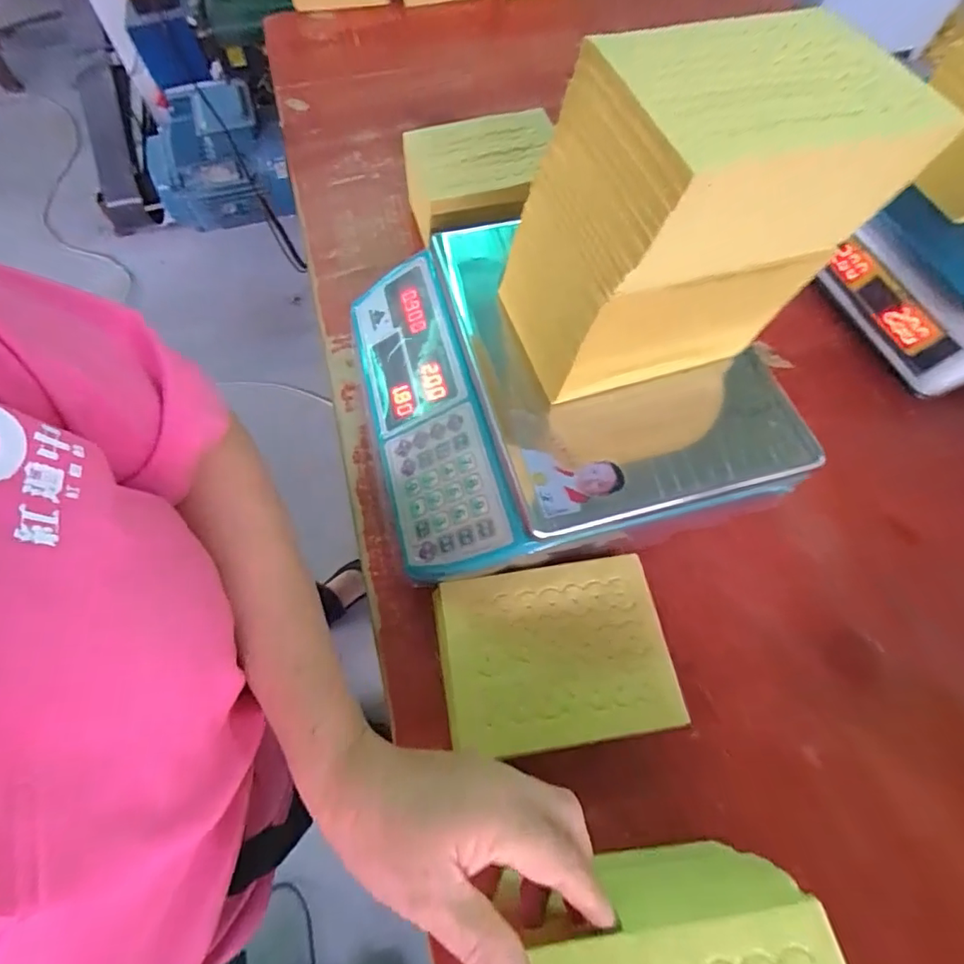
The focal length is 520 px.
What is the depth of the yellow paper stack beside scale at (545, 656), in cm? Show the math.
Edges: (442, 676), (665, 640)
Real size ~ 17.1 cm
Size in pixels = sqrt((665 - 442)**2 + (676 - 640)**2) = 226 px
Depth = focal length * real size / size in pixels = 520 * 17.1 / 226 = 39.3 cm
